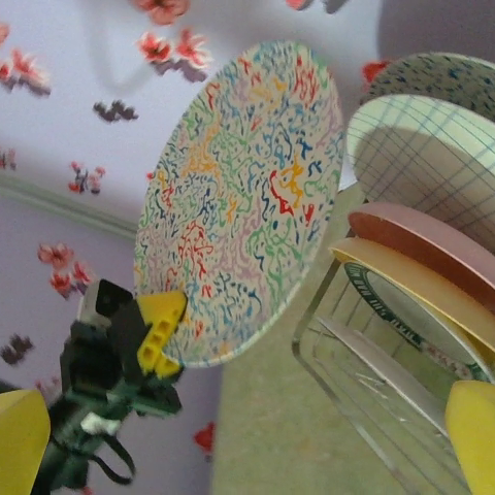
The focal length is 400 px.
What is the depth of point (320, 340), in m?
0.646
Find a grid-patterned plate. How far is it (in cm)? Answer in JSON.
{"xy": [463, 186], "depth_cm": 34.1}
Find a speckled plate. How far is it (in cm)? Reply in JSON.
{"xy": [484, 88], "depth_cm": 29.0}
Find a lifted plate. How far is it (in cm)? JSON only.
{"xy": [241, 196], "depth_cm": 29.4}
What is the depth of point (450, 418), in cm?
9.3
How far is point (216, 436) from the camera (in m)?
0.805
